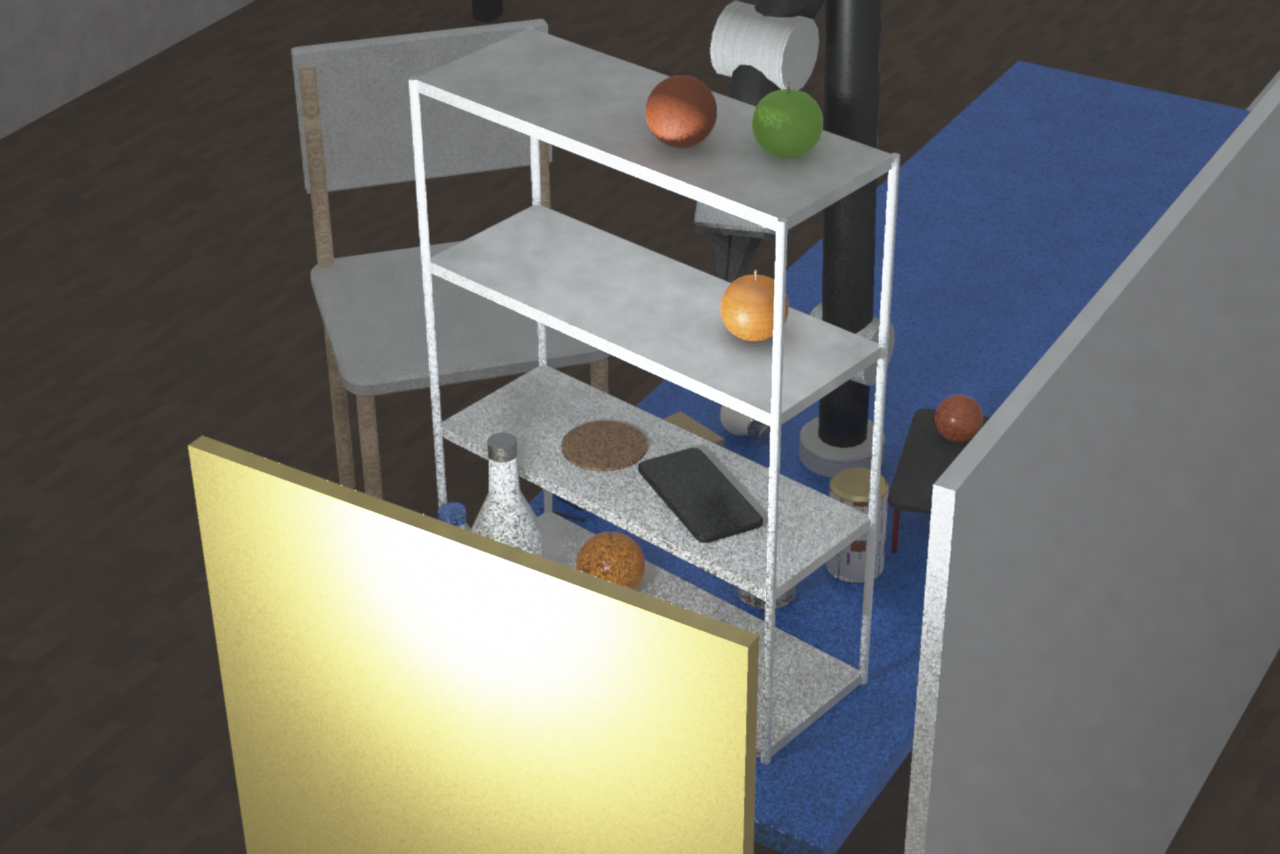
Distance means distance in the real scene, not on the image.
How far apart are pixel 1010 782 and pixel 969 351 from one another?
816 millimetres

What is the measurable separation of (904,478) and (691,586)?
0.28 meters

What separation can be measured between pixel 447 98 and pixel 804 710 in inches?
28.99

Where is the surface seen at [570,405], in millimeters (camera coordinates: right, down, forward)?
(-77, -24, 2439)

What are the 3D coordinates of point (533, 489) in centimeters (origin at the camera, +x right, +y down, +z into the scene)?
(-19.3, 11.3, 397.5)

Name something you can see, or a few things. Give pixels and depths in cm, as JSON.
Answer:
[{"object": "phone", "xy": [700, 495], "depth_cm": 227.6}, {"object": "ball", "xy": [681, 111], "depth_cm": 200.3}]

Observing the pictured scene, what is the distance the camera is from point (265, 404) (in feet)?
13.86

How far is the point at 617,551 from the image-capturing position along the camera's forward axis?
2439mm

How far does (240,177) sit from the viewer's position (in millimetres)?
5039

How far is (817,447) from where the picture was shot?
2.69 metres

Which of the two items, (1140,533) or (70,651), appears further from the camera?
(70,651)

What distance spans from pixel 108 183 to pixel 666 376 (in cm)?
319.6

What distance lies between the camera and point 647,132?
81.75 inches

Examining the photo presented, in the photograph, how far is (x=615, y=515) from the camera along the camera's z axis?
2.26 metres

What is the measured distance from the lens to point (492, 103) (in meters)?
2.13

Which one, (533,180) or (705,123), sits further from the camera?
(533,180)

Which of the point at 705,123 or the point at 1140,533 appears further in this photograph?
the point at 1140,533

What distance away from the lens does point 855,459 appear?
2.68 m
